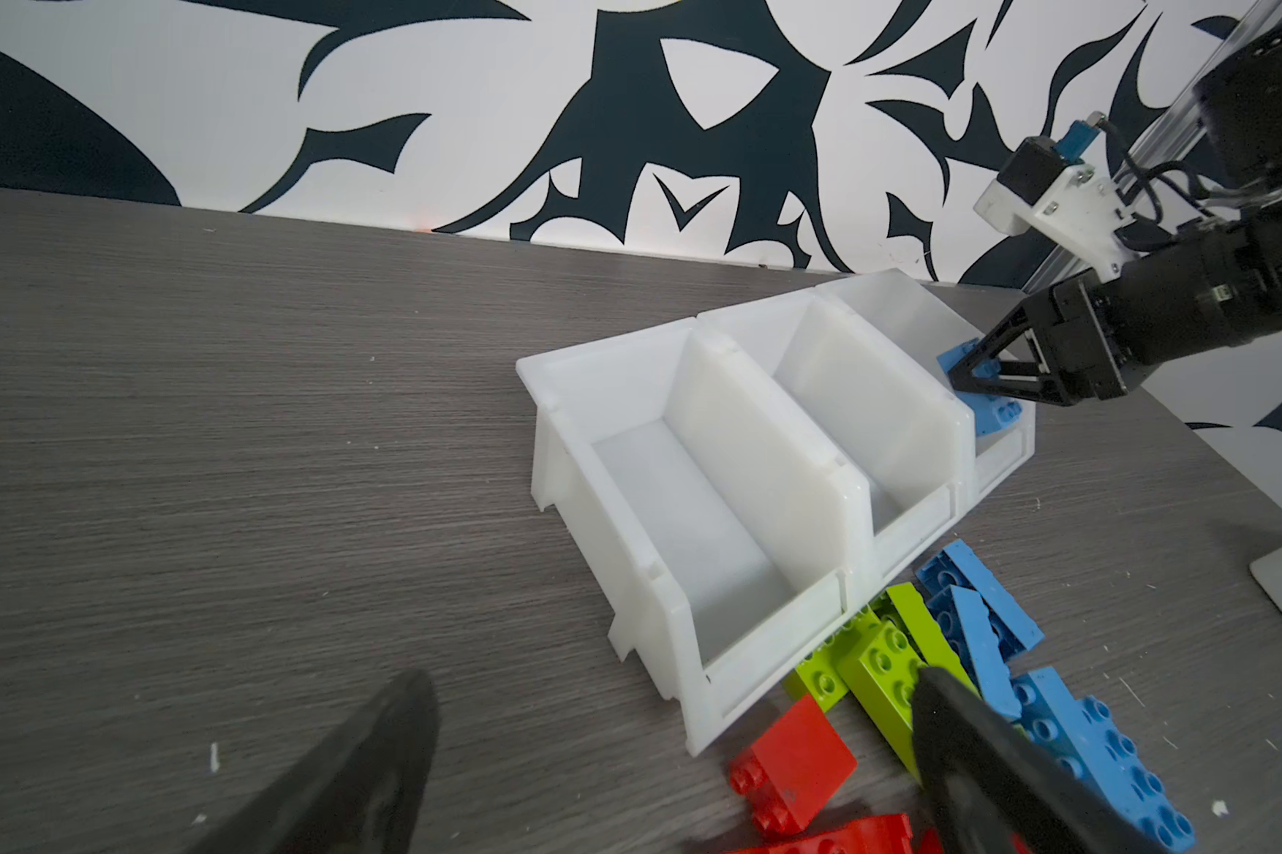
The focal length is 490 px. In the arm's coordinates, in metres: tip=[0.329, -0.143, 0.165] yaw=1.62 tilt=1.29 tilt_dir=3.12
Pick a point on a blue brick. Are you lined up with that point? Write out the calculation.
Blue brick: pixel (959, 610)
Spot straight below the gripper: (571, 848)
Offset right in the picture ≈ 0.202 m
Offset up in the picture ≈ 0.098 m
Picture right, in the arm's axes = (cos(yaw), sin(yaw)) = (cos(1.62), sin(1.62)) = (-0.049, 0.999)
Picture up, in the arm's axes = (-sin(yaw), cos(yaw)) = (-0.999, -0.049)
Move = offset right × picture right + offset up × picture up = 0.202 × (-0.049, 0.999) + 0.098 × (-0.999, -0.049) = (-0.108, 0.197) m
Goal = tip + move = (0.329, -0.143) + (-0.108, 0.197) = (0.221, 0.054) m
Length of the move = √((-0.108)² + 0.197²) = 0.225 m
Lined up (within 0.02 m)? 0.225 ≥ 0.02, so no
